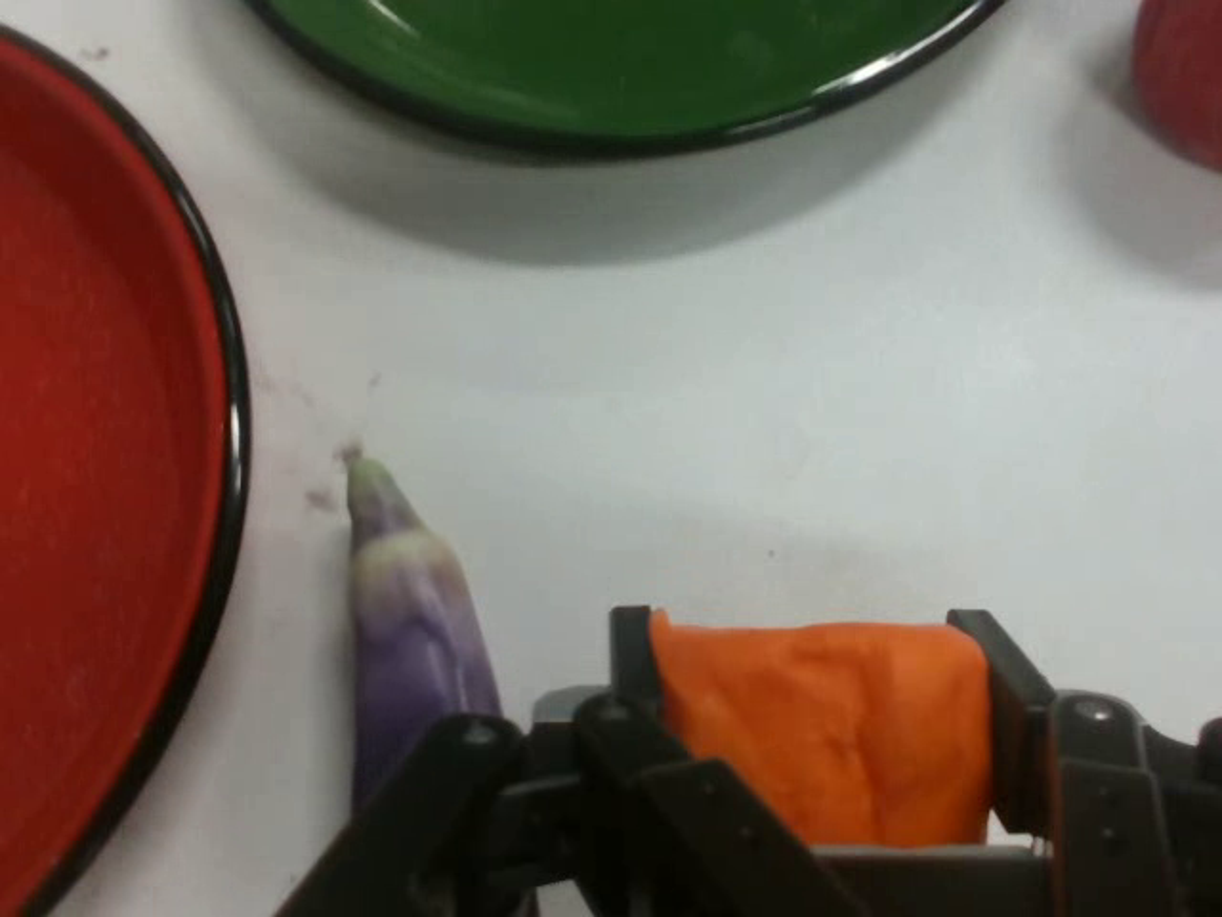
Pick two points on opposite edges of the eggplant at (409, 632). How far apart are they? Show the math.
True size ≈ 2.4 cm
Opposite edges: (355, 633), (479, 631)
Size in the image = √((479 - 355)² + (633 - 631)²) = 124 px
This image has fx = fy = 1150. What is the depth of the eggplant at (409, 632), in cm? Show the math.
Distance from the camera = focal length · true size / size in the image = 1150 · 2.4 / 124 = 22.3 cm
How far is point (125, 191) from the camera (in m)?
0.254
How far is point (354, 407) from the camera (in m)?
0.263
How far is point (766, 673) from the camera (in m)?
0.151
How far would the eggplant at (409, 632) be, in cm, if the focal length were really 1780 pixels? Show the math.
Distance from the camera = focal length · true size / size in the image = 1780 · 2.4 / 124 = 34.5 cm
